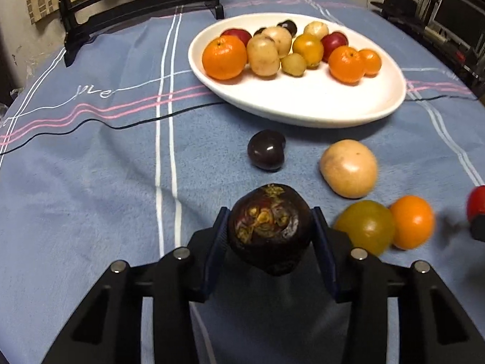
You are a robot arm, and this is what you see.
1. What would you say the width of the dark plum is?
My estimate is 2.8 cm.
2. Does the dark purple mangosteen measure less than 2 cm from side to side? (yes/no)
no
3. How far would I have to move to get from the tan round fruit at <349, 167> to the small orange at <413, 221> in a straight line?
Looks like 5.9 cm.
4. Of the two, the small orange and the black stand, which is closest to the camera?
The nearer one is the small orange.
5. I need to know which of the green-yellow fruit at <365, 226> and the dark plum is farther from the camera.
I think the dark plum.
